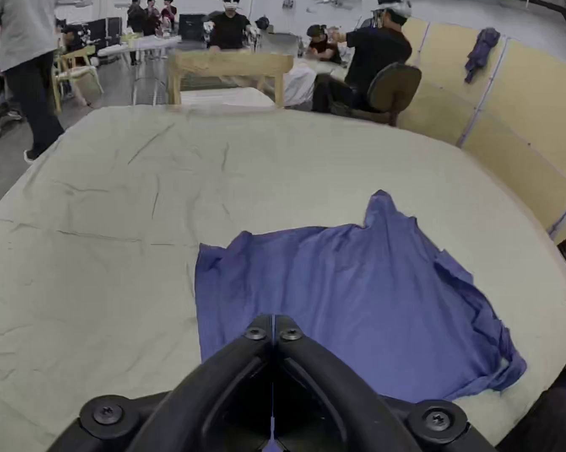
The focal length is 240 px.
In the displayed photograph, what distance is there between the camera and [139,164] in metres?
0.51

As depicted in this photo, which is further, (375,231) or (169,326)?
(375,231)

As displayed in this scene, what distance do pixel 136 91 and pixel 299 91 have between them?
50.17 inches

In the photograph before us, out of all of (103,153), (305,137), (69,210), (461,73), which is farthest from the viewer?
(461,73)

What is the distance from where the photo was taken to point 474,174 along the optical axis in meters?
0.85

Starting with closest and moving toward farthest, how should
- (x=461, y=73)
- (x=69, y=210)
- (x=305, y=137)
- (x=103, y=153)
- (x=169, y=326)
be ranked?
(x=169, y=326) < (x=69, y=210) < (x=103, y=153) < (x=305, y=137) < (x=461, y=73)

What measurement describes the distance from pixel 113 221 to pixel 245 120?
0.56 m

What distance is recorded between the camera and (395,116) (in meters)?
1.42

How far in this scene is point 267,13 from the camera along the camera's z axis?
4220 mm

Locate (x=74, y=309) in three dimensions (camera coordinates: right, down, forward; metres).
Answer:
(-0.305, 0.130, 0.254)

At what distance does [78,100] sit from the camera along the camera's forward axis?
1.79 metres

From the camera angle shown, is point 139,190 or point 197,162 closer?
point 139,190

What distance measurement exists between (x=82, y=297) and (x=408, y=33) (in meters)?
3.17

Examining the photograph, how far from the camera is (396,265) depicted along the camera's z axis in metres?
0.42

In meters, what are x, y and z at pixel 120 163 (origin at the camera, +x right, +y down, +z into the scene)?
(-0.405, -0.150, 0.497)

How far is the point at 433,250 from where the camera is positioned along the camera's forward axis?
458mm

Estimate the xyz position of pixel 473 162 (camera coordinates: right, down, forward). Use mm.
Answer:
(1018, -317, 987)

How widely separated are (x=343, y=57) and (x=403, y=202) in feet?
10.80

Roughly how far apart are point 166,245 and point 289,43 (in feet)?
20.69

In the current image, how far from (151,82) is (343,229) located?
68.78 inches

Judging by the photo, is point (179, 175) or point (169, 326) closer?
point (169, 326)

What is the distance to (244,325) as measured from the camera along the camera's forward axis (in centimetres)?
30.5

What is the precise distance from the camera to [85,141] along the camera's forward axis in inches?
21.38
